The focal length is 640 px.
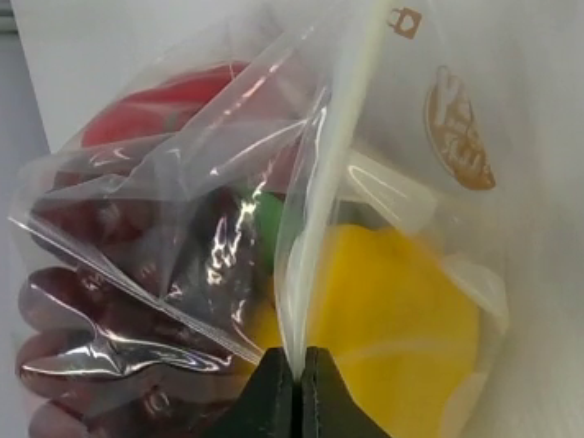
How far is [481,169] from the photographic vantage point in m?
0.19

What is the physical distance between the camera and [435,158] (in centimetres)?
20.7

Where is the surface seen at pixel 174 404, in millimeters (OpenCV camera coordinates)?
(-33, 51, 174)

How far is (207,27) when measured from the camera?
1.069 ft

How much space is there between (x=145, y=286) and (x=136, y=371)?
24 mm

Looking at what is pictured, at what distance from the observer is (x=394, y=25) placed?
0.705 ft

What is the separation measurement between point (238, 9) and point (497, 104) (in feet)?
0.51

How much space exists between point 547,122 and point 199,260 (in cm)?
10.1

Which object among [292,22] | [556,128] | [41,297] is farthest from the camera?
[292,22]

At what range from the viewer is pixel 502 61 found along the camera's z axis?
18.2 cm

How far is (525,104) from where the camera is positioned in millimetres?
177

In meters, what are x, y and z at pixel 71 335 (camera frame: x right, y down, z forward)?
(-0.064, 0.034, 0.184)

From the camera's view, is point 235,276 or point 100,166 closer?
point 235,276

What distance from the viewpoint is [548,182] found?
0.569ft

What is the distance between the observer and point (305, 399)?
0.11 metres

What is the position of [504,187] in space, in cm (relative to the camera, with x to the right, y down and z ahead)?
(6.1, -0.9, 18.6)

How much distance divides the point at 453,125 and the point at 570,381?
0.08m

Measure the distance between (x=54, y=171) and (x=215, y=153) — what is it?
0.183 ft

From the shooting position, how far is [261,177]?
0.601 feet

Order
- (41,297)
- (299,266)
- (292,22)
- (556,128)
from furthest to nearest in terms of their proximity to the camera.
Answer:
(292,22), (41,297), (556,128), (299,266)

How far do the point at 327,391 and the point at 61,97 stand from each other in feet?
1.74

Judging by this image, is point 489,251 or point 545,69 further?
point 489,251
